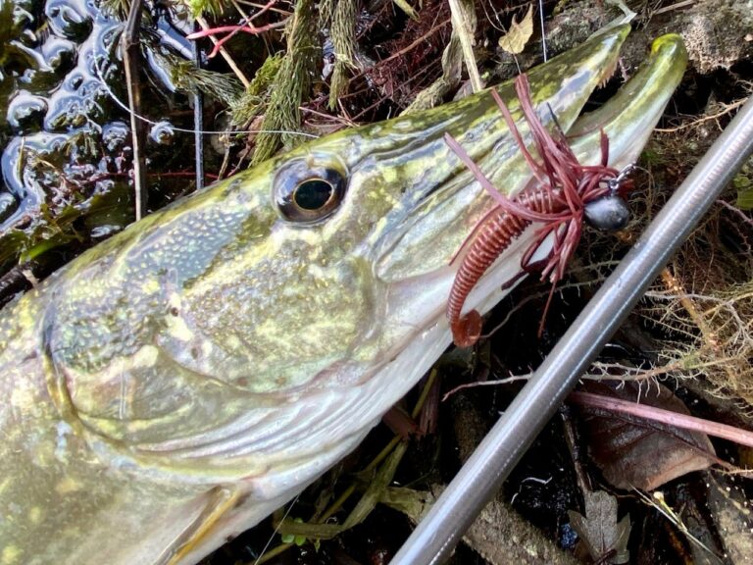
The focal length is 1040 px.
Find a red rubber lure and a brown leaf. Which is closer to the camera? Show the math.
Red rubber lure: at (527, 209), depth ~ 23.9 cm
Brown leaf: at (643, 440), depth ~ 32.1 cm
Comparison: 23.9 < 32.1
Answer: red rubber lure
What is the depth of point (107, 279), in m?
0.274
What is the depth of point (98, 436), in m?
0.274
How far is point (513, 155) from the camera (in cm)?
25.0
